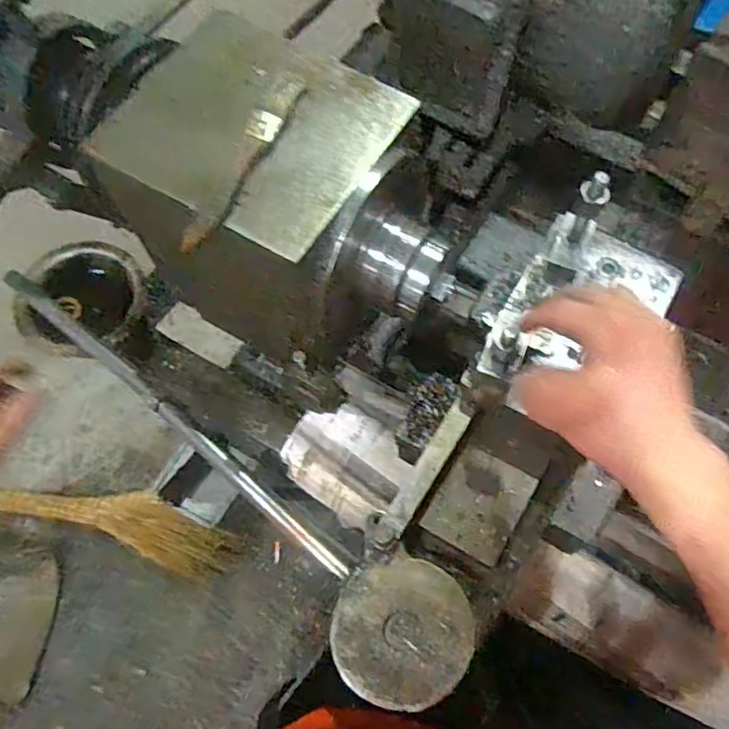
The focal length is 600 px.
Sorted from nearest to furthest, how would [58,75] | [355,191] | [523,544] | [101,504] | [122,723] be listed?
[355,191]
[523,544]
[58,75]
[122,723]
[101,504]

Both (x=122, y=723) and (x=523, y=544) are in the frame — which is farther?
(x=122, y=723)

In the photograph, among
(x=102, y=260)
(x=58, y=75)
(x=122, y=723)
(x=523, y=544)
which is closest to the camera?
(x=523, y=544)

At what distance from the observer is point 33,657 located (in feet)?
4.010

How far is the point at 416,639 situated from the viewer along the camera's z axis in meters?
0.395

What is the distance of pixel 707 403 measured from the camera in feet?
2.118

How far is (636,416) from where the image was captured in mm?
287

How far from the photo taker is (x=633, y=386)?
0.287 meters

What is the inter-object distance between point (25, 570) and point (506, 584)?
1.215m

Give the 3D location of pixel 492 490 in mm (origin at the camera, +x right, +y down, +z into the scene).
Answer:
(102, 99, 453)

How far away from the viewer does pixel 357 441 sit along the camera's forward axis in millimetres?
619

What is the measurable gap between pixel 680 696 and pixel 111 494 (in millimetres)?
1197

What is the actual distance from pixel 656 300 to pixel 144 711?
120.1 cm

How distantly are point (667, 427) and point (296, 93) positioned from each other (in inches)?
12.77

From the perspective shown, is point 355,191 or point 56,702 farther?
point 56,702

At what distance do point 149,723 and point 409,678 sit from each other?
101.8cm

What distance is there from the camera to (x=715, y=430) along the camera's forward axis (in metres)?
0.499

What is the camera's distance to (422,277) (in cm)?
43.1

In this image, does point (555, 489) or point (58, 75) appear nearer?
point (555, 489)

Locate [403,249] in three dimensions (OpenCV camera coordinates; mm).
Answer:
(31, -79, 436)

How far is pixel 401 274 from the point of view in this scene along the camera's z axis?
0.435 m

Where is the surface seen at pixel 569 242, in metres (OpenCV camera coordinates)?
(0.165, -0.095, 0.476)

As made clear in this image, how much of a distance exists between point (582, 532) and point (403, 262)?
25.2cm
